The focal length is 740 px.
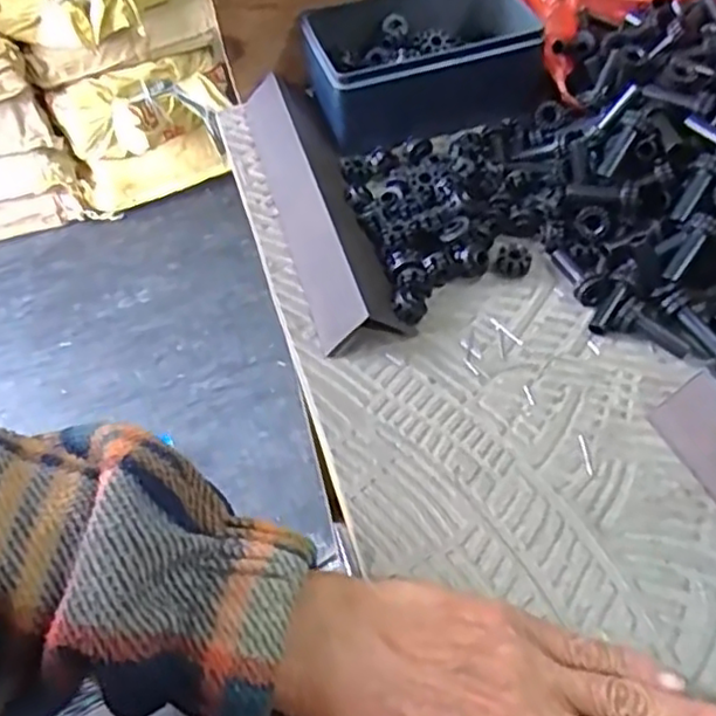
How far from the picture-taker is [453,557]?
1.051 feet

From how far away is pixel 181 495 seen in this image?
284 mm

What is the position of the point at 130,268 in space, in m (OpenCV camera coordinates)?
(-0.538, -0.213, 1.725)

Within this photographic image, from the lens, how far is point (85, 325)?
5.169ft

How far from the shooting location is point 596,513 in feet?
1.083

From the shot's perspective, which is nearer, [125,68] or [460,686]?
[460,686]

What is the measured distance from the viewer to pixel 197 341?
1521 mm

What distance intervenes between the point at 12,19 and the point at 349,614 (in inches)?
65.53

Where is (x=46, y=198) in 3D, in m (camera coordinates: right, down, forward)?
(-0.755, -0.387, 1.751)

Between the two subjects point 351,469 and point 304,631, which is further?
point 351,469

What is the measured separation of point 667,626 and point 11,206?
1.807 meters

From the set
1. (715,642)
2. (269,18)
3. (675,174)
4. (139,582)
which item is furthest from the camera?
(269,18)

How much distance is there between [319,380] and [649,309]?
178 millimetres

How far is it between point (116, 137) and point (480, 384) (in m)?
1.540

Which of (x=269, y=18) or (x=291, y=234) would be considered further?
(x=269, y=18)

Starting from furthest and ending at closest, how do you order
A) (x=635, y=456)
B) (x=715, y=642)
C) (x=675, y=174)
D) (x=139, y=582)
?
(x=675, y=174) → (x=635, y=456) → (x=715, y=642) → (x=139, y=582)

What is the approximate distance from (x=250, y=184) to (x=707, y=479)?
0.321m

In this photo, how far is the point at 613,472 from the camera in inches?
13.45

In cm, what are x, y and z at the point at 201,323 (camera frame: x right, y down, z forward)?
(-33.0, -7.4, 155.1)

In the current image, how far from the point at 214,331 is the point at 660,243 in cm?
122.3

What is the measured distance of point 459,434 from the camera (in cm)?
35.7

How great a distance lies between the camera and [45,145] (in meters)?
1.664

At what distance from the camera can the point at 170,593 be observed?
26.3 cm
